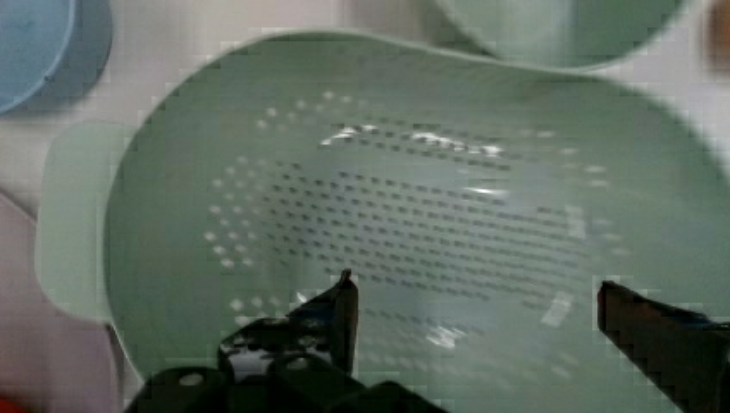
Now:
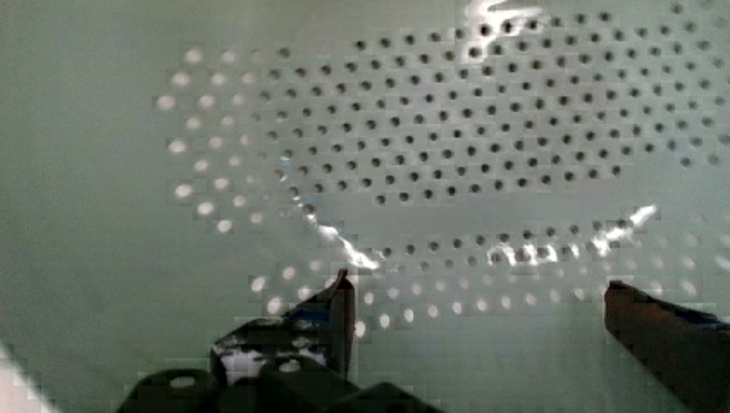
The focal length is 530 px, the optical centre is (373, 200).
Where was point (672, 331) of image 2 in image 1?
on the gripper
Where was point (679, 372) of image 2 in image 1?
on the gripper
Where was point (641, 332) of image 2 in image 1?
on the gripper
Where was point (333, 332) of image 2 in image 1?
on the gripper
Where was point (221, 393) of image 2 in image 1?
on the gripper
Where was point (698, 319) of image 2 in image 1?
on the gripper
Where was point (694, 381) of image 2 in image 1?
on the gripper
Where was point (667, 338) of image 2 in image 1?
on the gripper
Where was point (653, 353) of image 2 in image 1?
on the gripper
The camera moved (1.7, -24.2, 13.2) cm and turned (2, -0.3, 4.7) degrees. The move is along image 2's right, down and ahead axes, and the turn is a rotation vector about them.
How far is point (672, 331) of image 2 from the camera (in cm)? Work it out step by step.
Match in image 1: it moves with the camera, so can't triangulate
Estimated depth ≈ 13.6 cm
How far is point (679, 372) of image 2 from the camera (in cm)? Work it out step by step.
Match in image 1: it moves with the camera, so can't triangulate
Estimated depth ≈ 13.3 cm
